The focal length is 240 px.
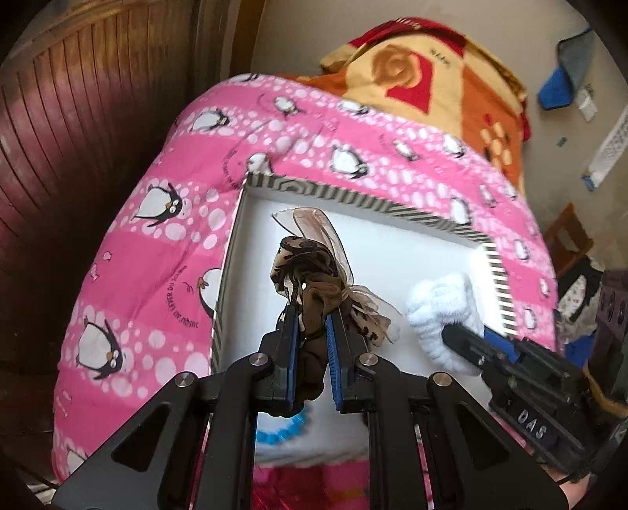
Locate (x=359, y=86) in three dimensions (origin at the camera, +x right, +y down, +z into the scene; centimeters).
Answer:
(9.7, -33.8, 38.4)

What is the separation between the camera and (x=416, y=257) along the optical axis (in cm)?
25.8

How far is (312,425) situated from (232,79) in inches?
18.45

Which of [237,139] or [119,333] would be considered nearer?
[119,333]

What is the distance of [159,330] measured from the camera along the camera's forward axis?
0.15 meters

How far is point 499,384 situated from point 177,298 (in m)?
0.22

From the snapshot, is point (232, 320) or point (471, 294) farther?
point (232, 320)

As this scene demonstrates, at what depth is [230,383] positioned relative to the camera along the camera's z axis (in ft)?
0.21

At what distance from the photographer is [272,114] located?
28.4 cm

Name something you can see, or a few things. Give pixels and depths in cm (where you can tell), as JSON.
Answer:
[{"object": "pink penguin quilt", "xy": [165, 251], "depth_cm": 17.7}, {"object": "white tray", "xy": [353, 196], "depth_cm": 23.0}, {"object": "wooden chair", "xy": [569, 239]}, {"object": "blue bead bracelet", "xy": [281, 430]}, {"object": "brown patterned hair scrunchie", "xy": [310, 271], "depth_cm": 12.8}]

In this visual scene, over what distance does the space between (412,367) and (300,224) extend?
17.1 cm

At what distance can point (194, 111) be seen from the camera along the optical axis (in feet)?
0.87

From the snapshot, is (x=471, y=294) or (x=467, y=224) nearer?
(x=471, y=294)

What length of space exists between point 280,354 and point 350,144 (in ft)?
0.98

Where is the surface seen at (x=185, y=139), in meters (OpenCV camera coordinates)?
(-0.146, -0.138, 0.232)

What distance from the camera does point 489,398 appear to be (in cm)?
19.7

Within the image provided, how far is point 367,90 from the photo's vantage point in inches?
14.83

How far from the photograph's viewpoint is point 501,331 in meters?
0.23
